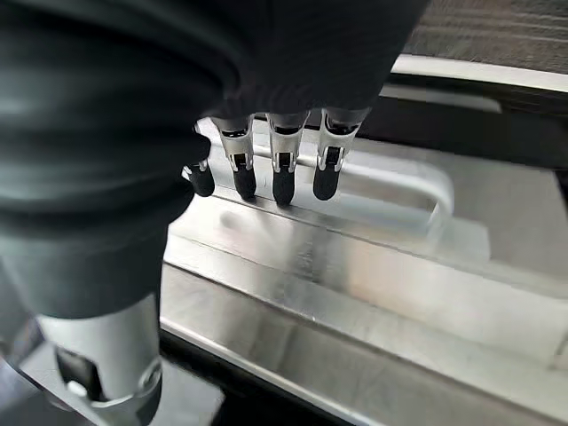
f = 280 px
<question>In terms of distance from the camera, does the spot at column 141, row 350 exceed the spot at column 354, row 329? Reply YES or NO.</question>
<answer>NO</answer>
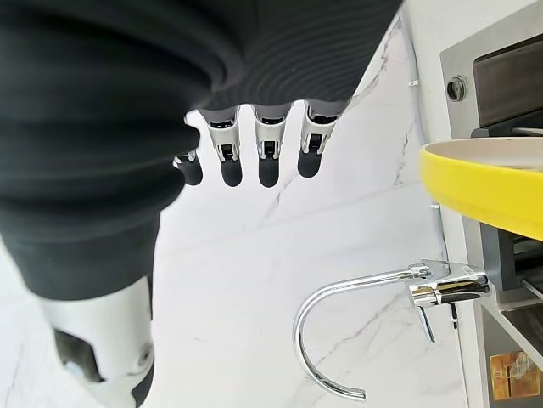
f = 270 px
<question>In terms of distance from the camera, does the spot at column 302, row 68 exceed the spot at column 228, row 338? Reply YES or NO.</question>
<answer>NO</answer>
